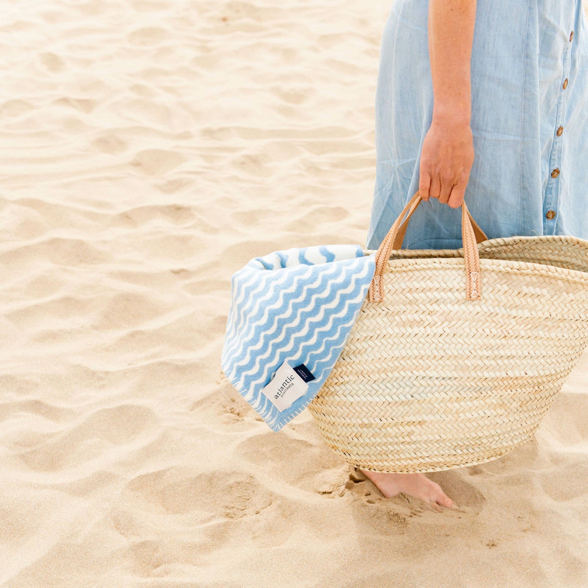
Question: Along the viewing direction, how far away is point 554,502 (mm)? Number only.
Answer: 1641

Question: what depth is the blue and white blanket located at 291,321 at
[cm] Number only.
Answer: 138.4

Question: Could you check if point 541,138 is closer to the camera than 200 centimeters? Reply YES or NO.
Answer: YES

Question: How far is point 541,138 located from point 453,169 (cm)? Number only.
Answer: 15.0

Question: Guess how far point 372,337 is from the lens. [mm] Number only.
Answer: 1416

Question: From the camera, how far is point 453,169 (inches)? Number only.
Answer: 55.7

